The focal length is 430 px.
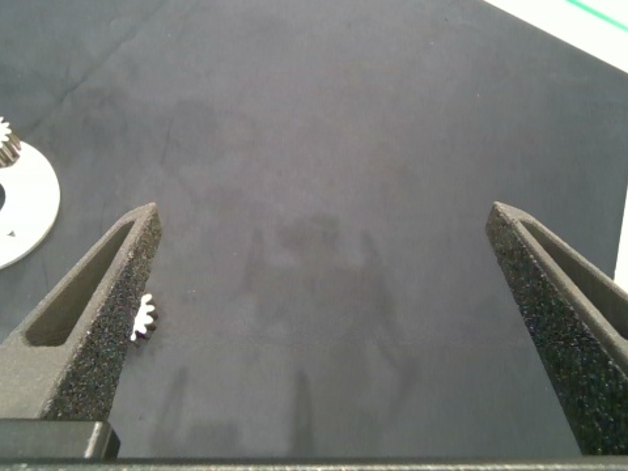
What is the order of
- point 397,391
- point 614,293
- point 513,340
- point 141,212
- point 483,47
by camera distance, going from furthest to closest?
1. point 483,47
2. point 513,340
3. point 397,391
4. point 141,212
5. point 614,293

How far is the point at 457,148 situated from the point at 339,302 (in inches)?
9.58

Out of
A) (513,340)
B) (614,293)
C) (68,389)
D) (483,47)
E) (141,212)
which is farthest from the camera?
(483,47)

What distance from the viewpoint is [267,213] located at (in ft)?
1.408

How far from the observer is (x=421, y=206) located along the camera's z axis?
474mm

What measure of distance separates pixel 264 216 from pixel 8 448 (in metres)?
0.372

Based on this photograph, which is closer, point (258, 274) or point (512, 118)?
point (258, 274)

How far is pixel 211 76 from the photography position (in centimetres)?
47.5

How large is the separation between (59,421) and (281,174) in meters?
0.398

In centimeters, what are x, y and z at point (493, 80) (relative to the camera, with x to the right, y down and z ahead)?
(23.4, -20.3, 57.1)

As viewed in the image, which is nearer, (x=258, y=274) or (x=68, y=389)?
(x=68, y=389)

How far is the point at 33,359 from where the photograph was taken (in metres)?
0.071

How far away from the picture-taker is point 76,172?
0.400 m

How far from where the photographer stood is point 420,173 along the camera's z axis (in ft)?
1.606

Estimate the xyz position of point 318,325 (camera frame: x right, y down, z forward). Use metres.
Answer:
(0.003, 0.084, 0.400)

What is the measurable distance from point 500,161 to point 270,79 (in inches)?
11.42

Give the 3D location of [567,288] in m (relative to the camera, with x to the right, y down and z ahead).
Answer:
(0.053, 0.011, 0.093)

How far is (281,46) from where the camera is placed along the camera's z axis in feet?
1.688

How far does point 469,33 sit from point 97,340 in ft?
2.119

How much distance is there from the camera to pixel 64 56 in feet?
1.454

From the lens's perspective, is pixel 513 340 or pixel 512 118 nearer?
pixel 513 340

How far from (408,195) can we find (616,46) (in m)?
0.450

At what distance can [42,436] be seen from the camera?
60 mm
